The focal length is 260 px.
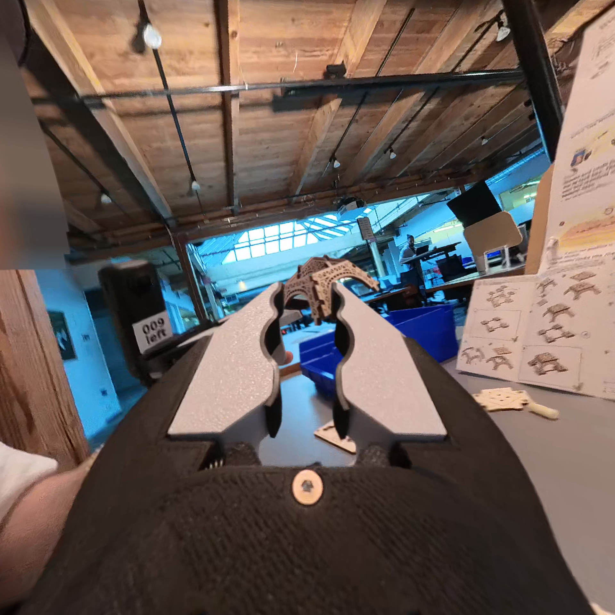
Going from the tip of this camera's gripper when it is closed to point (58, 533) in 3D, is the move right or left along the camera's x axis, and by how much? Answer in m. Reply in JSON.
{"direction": "left", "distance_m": 0.238}

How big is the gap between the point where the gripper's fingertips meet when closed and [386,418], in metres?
0.099

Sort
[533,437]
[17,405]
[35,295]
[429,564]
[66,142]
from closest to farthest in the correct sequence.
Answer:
[429,564], [533,437], [17,405], [35,295], [66,142]

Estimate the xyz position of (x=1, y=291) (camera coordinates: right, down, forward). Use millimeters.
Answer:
(-716, -39, 604)

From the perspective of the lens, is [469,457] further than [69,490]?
No

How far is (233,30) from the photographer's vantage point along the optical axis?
205.7 cm

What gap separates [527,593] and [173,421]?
7.3 cm

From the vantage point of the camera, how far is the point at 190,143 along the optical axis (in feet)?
11.167

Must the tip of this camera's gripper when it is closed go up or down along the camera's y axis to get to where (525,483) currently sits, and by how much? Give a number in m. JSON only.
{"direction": "down", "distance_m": 0.051}

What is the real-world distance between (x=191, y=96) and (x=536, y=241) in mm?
3587

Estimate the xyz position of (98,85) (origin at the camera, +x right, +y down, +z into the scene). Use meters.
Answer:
(-1.855, -1.975, 2.294)

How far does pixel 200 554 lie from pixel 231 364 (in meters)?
0.046

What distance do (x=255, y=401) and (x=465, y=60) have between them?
5.133 metres

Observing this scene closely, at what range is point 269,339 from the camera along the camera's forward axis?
0.100 m

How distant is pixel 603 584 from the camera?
13.3cm

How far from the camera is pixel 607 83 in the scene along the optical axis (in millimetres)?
359

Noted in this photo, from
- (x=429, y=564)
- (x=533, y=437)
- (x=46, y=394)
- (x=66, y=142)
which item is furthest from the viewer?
(x=66, y=142)

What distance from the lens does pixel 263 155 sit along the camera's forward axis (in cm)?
408.2

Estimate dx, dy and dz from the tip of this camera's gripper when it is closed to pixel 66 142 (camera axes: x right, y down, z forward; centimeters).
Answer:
(-266.5, -180.8, 270.0)

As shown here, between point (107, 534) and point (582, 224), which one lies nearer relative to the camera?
point (107, 534)

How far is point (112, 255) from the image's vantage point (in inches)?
179.43

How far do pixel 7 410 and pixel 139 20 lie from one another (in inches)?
116.62

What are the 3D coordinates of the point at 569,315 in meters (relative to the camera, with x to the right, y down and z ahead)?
(0.322, 0.010, 0.317)

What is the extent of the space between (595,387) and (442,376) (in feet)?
1.112

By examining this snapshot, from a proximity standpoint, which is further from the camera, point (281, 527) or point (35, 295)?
point (35, 295)

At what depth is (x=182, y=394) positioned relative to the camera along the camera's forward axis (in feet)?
0.235

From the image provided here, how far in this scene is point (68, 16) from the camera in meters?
1.893
